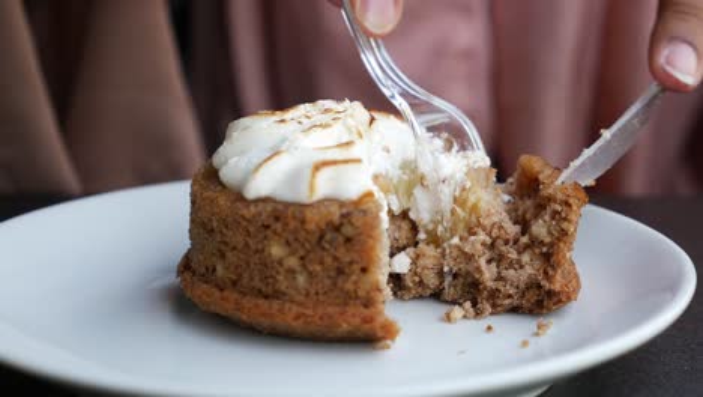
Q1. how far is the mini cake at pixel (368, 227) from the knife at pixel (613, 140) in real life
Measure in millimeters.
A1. Roughly 82 millimeters

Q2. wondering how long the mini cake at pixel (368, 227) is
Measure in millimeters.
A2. Roughly 98 millimeters

